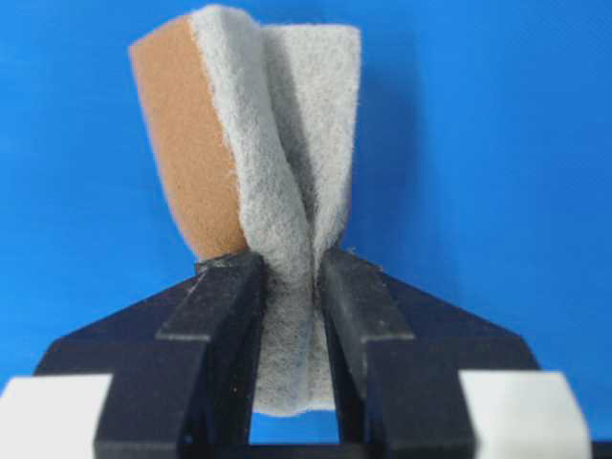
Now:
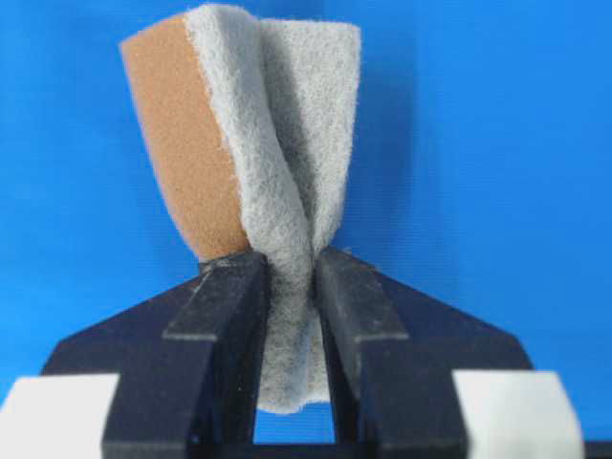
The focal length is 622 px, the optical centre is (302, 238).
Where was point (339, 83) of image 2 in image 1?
moved
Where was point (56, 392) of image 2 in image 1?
on the gripper
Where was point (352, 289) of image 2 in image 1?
on the gripper
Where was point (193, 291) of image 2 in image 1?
on the gripper
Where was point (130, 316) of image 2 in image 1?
on the gripper
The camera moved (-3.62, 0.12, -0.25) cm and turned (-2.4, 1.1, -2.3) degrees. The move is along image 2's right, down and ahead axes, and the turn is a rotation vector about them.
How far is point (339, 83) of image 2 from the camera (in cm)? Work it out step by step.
In image 1: it moved, so can't triangulate
Depth ≈ 15.5 cm
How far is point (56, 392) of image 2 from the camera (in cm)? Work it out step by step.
In image 1: it moves with the camera, so can't triangulate
Depth ≈ 7.2 cm
